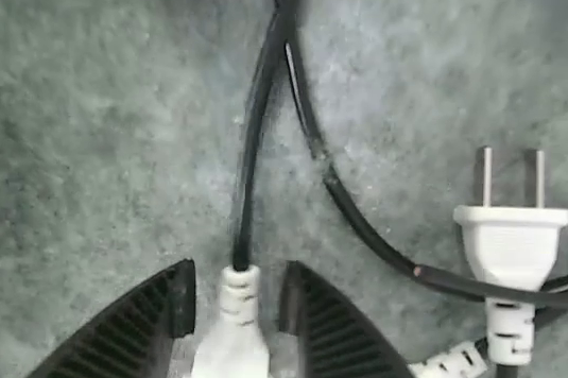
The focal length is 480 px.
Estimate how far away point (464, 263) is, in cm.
13.1
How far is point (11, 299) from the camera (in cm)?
13.4
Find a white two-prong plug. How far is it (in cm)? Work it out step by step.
Location: (230, 354)
Endpoints: (193, 357), (266, 347)
Span in the image = √((266 - 193)² + (357 - 347)²) = 74 px
Physical span ≈ 2.2 cm
Distance from the camera = focal length · physical span / span in the image = 480 · 2.2 / 74 = 14.3 cm
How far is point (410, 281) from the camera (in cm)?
13.2
